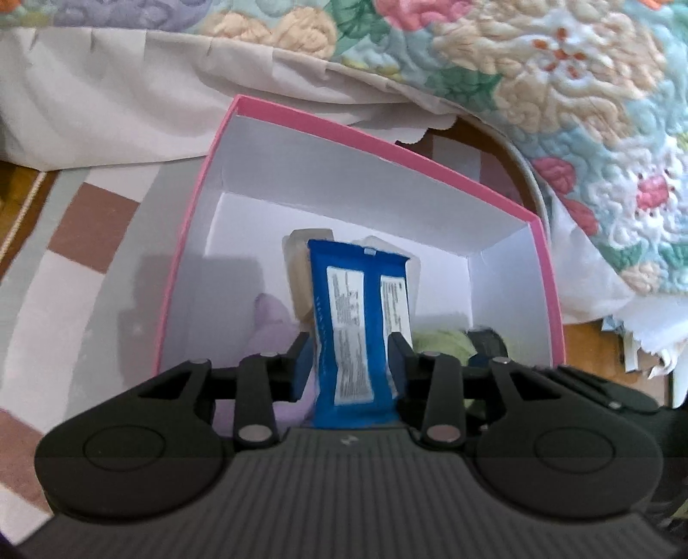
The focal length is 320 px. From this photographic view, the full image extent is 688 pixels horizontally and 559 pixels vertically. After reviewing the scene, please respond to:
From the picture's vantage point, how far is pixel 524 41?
0.476ft

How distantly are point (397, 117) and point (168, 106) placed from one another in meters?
0.205

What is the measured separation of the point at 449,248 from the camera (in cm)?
32.7

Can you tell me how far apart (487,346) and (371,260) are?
0.370 ft

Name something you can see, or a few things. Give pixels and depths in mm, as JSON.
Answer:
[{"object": "blue snack packet", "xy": [359, 327], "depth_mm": 204}, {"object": "floral quilt", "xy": [536, 63], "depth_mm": 155}, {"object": "checked mat", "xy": [87, 241], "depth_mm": 185}, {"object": "pink box", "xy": [387, 146], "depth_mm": 204}]

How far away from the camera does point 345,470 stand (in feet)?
0.166

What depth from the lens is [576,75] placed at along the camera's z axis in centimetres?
14.3

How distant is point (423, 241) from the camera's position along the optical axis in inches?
12.50

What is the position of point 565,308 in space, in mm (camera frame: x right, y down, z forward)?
(275, 54, 334)

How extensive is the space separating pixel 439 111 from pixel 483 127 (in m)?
0.043

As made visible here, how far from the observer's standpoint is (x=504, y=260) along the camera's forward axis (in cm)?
29.4

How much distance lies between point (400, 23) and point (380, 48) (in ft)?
0.096

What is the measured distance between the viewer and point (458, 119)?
27.4 cm

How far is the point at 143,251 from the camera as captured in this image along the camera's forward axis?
206mm

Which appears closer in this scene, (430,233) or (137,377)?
(137,377)

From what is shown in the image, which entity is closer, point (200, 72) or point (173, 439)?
point (173, 439)

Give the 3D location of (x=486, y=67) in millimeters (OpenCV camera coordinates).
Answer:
(98, -139, 179)

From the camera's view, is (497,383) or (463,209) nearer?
(497,383)
